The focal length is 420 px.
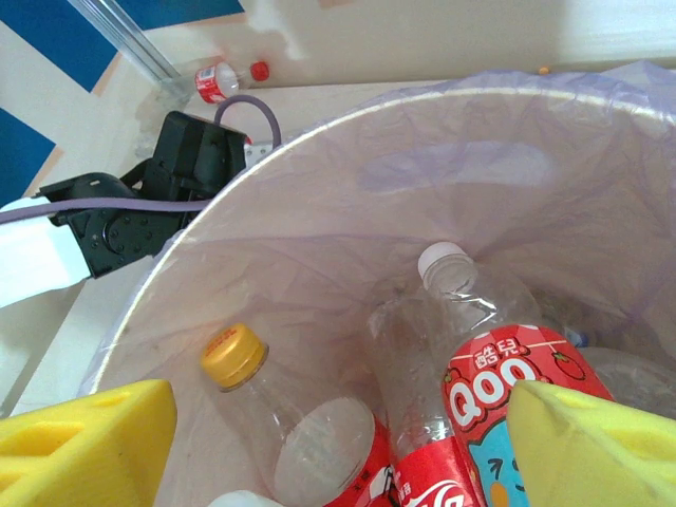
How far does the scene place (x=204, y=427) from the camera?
0.673 feet

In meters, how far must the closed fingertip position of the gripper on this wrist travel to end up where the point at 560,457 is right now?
0.04

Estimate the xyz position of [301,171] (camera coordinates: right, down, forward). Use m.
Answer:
(-0.016, -0.038, 0.192)

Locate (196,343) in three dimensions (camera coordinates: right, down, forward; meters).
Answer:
(-0.069, 0.045, 0.205)

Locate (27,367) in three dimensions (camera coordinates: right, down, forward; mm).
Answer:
(-521, 192, 695)

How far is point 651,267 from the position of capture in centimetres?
17.1

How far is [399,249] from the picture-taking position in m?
0.25

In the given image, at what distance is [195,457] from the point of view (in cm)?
19.9

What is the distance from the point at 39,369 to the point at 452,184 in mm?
734

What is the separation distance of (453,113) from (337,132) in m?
0.05

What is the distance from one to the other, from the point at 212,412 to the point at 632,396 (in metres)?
0.21

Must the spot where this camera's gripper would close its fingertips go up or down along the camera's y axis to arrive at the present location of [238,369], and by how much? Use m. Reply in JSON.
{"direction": "down", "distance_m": 0.023}

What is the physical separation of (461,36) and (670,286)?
1.488 ft

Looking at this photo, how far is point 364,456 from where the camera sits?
215 millimetres

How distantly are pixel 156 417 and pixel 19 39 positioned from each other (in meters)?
0.77

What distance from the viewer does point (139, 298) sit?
0.594 ft

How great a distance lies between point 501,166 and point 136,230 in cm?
26.2

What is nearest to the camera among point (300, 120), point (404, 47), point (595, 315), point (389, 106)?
point (389, 106)

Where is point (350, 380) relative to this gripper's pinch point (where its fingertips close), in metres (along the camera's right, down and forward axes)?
(0.010, 0.068, 0.237)

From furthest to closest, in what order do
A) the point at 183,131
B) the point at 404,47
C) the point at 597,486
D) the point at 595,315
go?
the point at 404,47 → the point at 183,131 → the point at 595,315 → the point at 597,486

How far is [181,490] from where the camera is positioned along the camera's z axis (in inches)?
7.51

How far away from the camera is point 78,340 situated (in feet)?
2.12

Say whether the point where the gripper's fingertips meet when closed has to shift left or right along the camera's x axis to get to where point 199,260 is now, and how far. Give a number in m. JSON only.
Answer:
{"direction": "left", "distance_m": 0.066}

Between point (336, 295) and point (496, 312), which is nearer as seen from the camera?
point (496, 312)

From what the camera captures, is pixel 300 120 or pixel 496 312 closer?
pixel 496 312

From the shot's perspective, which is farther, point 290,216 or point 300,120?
point 300,120

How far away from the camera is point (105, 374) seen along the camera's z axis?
0.17 m
